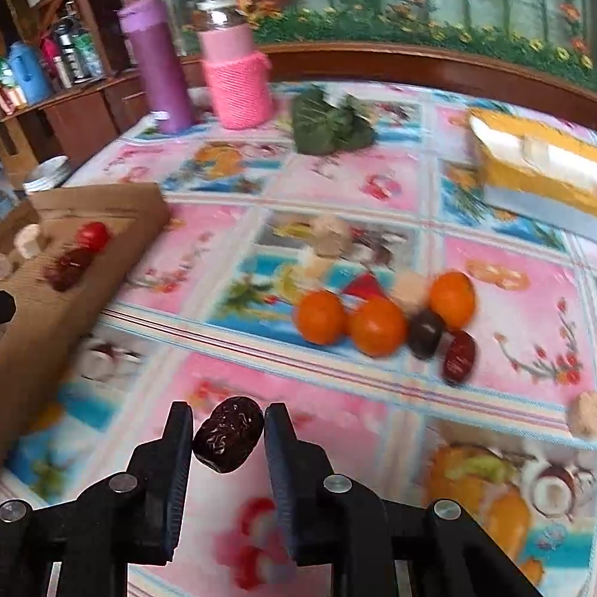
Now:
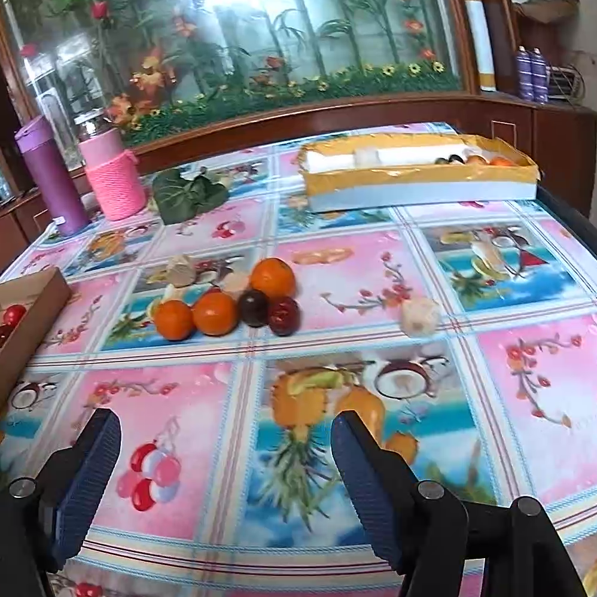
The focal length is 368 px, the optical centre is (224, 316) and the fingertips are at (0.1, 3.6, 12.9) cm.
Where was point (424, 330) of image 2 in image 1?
[589, 437]
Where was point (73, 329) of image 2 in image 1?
[169, 273]
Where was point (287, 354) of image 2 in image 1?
[452, 415]
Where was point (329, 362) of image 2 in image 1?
[494, 443]
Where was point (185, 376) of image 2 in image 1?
[324, 407]
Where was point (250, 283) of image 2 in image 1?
[429, 301]
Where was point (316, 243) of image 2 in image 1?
[489, 252]
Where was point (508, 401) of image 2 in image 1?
out of view
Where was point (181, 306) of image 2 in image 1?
[333, 302]
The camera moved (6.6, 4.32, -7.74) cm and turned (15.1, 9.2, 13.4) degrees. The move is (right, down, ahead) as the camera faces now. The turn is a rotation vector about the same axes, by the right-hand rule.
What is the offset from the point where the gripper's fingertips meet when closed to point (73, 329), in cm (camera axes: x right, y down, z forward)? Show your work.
In image 1: (169, 273)
Lens distortion: small
Corrected for the turn = (169, 273) rotated by (-15.1, -9.2, -13.4) degrees = (109, 392)
Parallax in y = 392 − 329 = 63 px
Pixels from centre = 392 − 316 = 76 px
Depth = (focal length × move down − pixels from centre × move ahead) / parallax = (368 × 4.32 − 76 × (-7.74)) / 63 = (1589.76 − (-588.24)) / 63 = 2178 / 63 = 34.6 cm
Right of the camera ≈ -15.1 cm
Down from the camera ≈ 1.2 cm
Offset = (right, down, depth) − fingertips = (-15.1, 1.2, 34.6) − (0.1, 3.6, 12.9) = (-15.2, -2.4, 21.7) cm
Between the fingers? no
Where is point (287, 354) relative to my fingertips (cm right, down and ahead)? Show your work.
In image 1: (452, 415)
Lens distortion: too large to triangulate
Estimated depth ≈ 24.1 cm
Right of the camera = (x − centre x) × depth / focal length = (287 − 224) × 24.1 / 368 = 4.1 cm
Down from the camera = (y − centre y) × depth / focal length = (354 − 316) × 24.1 / 368 = 2.5 cm
Offset = (right, down, depth) − fingertips = (4.1, 2.5, 24.1) − (0.1, 3.6, 12.9) = (4.0, -1.1, 11.2) cm
Between the fingers? no
